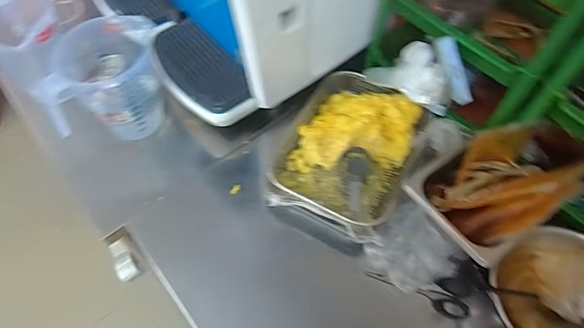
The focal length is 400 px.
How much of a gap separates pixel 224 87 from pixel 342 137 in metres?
0.230

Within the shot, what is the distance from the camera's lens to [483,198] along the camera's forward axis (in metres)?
0.538

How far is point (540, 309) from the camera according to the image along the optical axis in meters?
0.606

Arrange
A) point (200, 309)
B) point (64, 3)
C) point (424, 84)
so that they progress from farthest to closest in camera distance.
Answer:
point (200, 309), point (64, 3), point (424, 84)

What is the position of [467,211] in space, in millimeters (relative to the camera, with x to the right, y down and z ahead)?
(249, 68, 570)

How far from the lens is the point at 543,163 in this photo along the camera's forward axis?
689 millimetres

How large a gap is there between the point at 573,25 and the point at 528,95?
0.111 m

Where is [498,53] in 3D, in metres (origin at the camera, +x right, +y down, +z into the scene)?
(0.305, -0.164, 0.592)

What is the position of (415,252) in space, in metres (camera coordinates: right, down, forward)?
(0.180, 0.130, 0.584)

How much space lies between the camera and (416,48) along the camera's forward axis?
2.218ft

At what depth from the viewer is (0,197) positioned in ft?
5.950

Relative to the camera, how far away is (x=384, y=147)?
70.4cm

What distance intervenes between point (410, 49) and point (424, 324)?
45.8cm

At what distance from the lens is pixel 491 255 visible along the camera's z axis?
21.27 inches

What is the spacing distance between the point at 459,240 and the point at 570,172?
16.3 cm

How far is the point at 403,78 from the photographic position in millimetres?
693

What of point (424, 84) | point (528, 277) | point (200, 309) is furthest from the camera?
point (200, 309)

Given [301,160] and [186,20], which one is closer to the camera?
[301,160]

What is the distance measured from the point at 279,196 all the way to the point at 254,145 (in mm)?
223

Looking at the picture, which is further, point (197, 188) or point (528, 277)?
point (197, 188)

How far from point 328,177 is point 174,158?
0.354 m

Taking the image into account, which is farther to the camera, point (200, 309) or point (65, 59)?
point (200, 309)

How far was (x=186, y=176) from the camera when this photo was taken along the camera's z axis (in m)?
0.881
